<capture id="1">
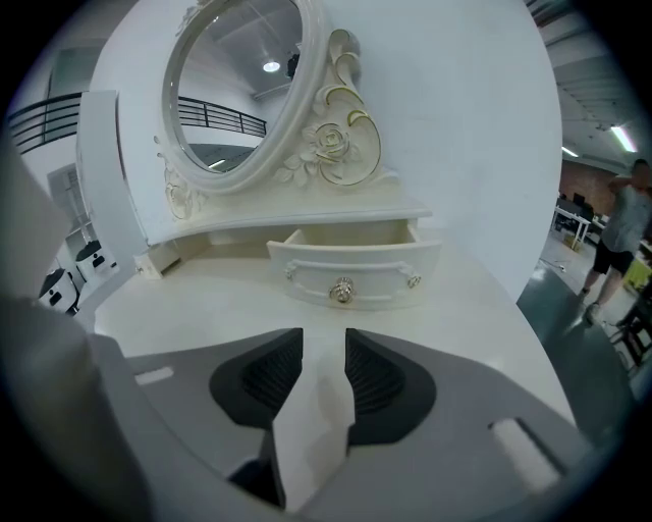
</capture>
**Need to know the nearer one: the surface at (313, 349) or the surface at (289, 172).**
The surface at (313, 349).

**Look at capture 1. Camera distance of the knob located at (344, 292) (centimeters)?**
Roughly 14.7 centimetres.

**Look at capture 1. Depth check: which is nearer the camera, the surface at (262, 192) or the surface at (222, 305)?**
The surface at (222, 305).

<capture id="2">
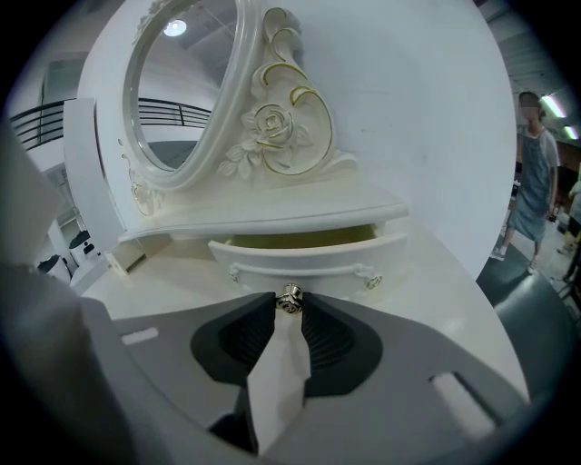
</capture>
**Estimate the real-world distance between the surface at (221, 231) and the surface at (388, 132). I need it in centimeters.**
Roughly 28.1 centimetres.

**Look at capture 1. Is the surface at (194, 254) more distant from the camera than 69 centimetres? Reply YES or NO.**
NO.

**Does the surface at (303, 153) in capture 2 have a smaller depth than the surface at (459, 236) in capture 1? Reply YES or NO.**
YES.

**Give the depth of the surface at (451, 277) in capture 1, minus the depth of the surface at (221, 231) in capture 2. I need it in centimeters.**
4.3 centimetres.

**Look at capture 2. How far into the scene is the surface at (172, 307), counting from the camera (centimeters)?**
Roughly 14.7 centimetres.

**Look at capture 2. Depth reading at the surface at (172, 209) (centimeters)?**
Roughly 31.5 centimetres.

